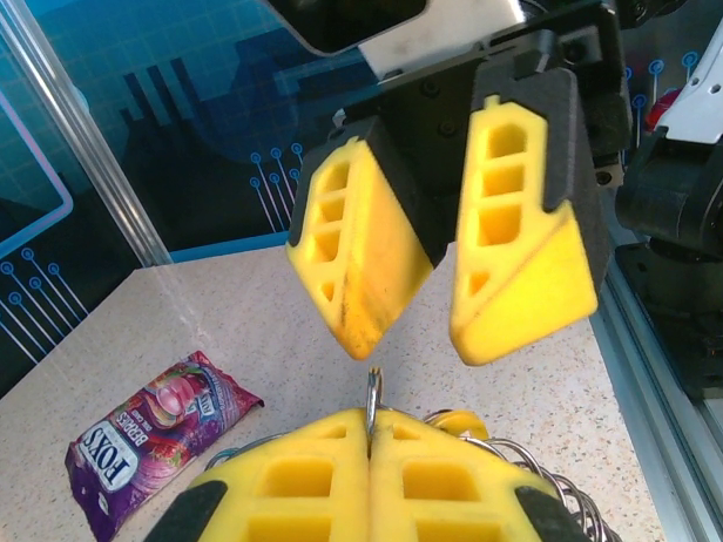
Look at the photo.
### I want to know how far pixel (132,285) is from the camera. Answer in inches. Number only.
30.4

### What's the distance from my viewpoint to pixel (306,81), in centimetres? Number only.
65.7

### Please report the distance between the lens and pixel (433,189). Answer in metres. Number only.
0.170

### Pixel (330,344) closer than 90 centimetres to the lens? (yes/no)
Yes.

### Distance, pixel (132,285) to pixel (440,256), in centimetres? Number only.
72.9

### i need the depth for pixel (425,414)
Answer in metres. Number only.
0.378

